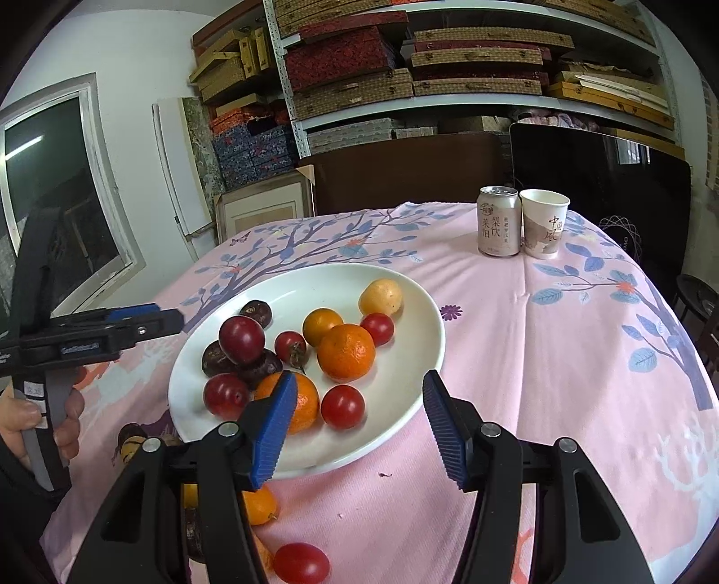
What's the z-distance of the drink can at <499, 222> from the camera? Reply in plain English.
The drink can at <499, 222> is at a depth of 12.5 inches.
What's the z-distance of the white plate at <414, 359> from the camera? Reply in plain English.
The white plate at <414, 359> is at a depth of 8.3 inches.
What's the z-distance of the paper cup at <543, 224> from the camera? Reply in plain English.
The paper cup at <543, 224> is at a depth of 11.3 inches.
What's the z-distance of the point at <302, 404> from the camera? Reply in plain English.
The point at <302, 404> is at a depth of 6.6 inches.
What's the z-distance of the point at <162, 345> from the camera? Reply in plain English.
The point at <162, 345> is at a depth of 12.9 inches.
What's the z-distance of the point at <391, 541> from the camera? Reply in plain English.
The point at <391, 541> is at a depth of 4.5 inches.
